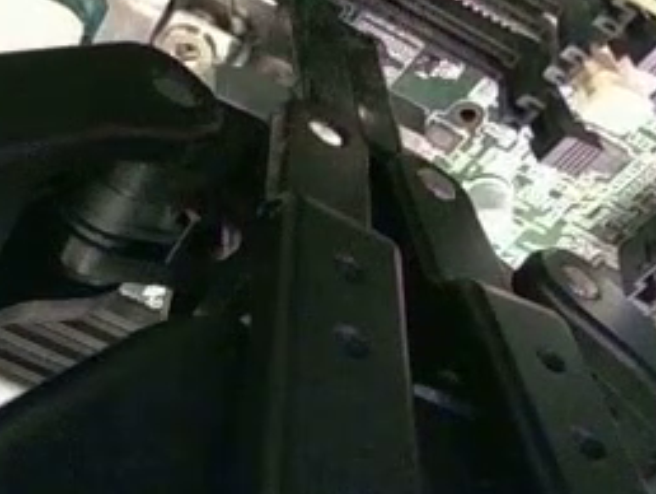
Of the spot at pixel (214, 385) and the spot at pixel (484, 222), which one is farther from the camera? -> spot at pixel (484, 222)
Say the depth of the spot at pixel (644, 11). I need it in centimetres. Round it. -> 13
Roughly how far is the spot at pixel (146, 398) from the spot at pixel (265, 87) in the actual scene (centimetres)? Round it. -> 7
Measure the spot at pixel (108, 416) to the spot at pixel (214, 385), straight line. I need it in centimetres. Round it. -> 1
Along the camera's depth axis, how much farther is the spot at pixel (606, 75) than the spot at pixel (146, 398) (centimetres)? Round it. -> 6
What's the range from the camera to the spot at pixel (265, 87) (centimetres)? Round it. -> 14
